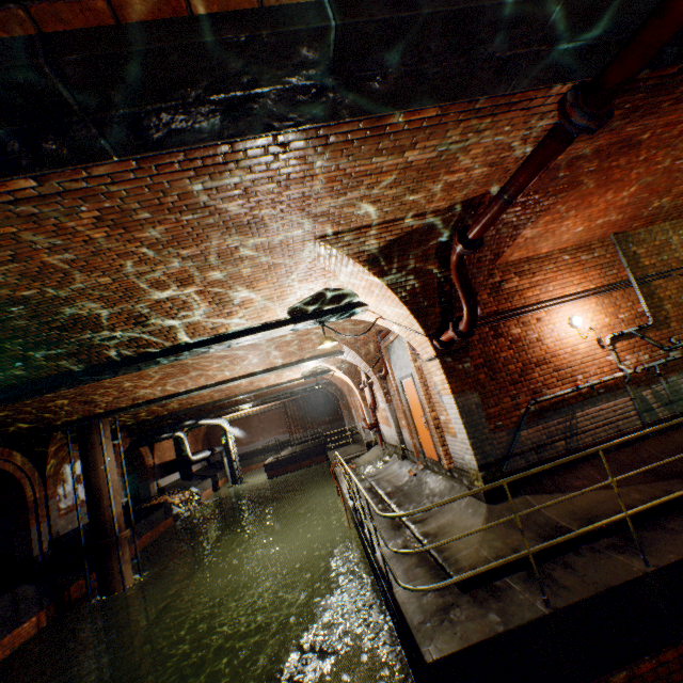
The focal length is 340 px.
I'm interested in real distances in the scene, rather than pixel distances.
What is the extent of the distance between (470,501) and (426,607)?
2360 millimetres

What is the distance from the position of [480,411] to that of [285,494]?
79.6ft

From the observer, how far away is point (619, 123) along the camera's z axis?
146 inches

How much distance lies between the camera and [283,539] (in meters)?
23.9

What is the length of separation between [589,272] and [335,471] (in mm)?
11834

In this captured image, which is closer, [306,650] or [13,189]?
[13,189]

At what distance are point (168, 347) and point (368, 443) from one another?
38.9 ft

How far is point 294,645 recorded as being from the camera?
12.7 meters

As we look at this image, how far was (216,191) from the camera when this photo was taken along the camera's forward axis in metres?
2.93

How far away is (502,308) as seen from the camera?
6.73 m

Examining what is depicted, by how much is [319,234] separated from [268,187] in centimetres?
136

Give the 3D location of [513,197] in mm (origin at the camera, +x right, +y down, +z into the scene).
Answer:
(1777, -1480, 3521)

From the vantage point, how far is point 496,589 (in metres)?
4.11

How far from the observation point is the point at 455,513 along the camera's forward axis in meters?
6.12

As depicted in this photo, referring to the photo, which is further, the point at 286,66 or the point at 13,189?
the point at 13,189

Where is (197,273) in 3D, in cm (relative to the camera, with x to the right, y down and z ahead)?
(-189, -89, 450)

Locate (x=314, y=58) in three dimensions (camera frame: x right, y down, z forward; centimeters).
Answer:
(-14, -142, 172)

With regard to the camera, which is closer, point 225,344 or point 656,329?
point 225,344

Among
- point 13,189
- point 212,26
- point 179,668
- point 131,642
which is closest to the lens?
point 212,26

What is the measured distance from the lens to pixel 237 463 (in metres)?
28.8

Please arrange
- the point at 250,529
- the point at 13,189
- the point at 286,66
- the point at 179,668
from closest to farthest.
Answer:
the point at 286,66, the point at 13,189, the point at 179,668, the point at 250,529

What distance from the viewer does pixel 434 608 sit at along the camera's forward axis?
13.4 ft

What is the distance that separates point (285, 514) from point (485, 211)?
27.6m
